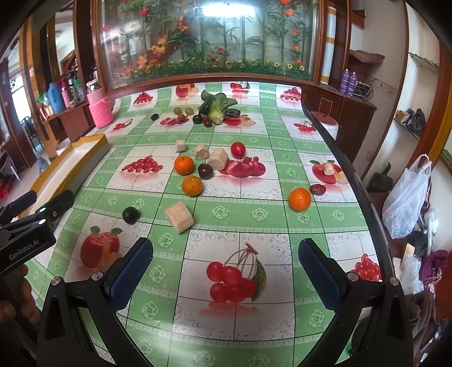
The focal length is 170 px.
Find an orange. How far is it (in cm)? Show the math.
Position in the image: (300, 196)
Edges: (299, 187), (299, 211)
Apparent span = 211 - 187 = 24 px
Real span: about 3.4 cm
Depth = focal length * real span / apparent span = 170 * 3.4 / 24 = 24.1 cm
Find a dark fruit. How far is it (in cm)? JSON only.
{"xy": [130, 214], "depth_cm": 22.2}
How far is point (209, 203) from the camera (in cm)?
25.8
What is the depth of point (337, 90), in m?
1.050
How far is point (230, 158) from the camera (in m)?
0.333
